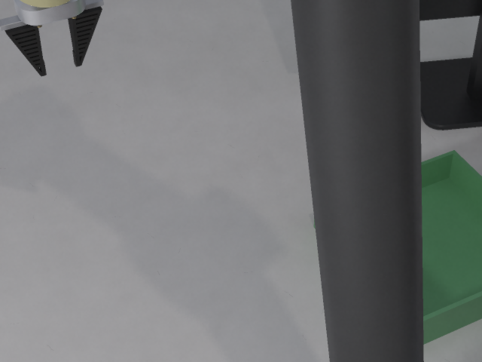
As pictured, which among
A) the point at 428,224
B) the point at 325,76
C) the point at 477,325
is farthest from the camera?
the point at 428,224

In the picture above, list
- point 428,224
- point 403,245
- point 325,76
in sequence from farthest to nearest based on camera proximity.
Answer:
point 428,224 → point 403,245 → point 325,76

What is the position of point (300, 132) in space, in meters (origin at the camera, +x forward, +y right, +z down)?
(1.305, 0.090, -0.074)

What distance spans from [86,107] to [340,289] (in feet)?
2.791

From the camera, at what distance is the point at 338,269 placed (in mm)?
592

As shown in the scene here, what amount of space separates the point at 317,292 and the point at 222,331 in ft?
0.429

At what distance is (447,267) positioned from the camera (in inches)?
42.98

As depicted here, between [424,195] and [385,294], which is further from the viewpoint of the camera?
[424,195]

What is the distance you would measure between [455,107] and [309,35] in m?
0.880

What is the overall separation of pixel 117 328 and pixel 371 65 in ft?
2.122

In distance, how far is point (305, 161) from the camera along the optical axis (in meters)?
1.255

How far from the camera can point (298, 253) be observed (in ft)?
3.683

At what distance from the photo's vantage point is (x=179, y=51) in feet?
4.843

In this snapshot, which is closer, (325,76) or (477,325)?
(325,76)

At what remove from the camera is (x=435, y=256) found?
1.106 metres

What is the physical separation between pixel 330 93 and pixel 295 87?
0.893m

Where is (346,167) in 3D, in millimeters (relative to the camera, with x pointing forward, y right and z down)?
(532, 65, -9)

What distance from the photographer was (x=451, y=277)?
1079mm

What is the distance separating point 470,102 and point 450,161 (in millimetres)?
176

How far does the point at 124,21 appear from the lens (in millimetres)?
1553

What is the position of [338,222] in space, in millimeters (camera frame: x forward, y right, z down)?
(563, 64, 27)

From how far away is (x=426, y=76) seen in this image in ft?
4.534

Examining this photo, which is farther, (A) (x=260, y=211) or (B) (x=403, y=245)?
(A) (x=260, y=211)
